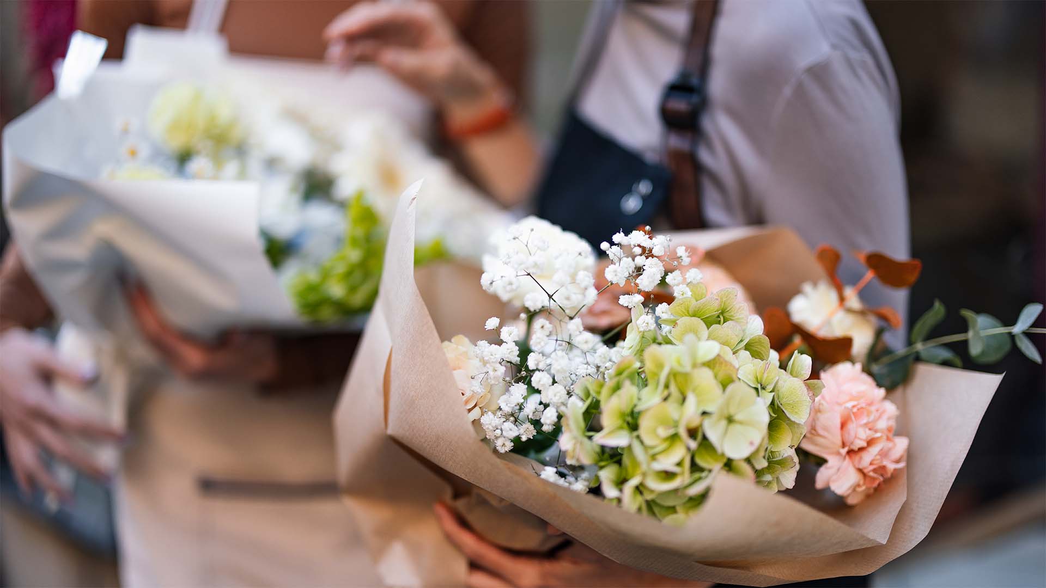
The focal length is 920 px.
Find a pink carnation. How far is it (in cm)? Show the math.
Pixel: (853, 433)
Edges: (844, 362), (861, 500)
Span in pixels = √((861 − 844)² + (500 − 362)²) = 139 px
Real span ≈ 7.3 cm
Depth = focal length × real span / span in pixels = 920 × 7.3 / 139 = 48.3 cm
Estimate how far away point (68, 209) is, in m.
0.688
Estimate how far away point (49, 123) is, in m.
0.672
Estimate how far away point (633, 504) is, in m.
0.408
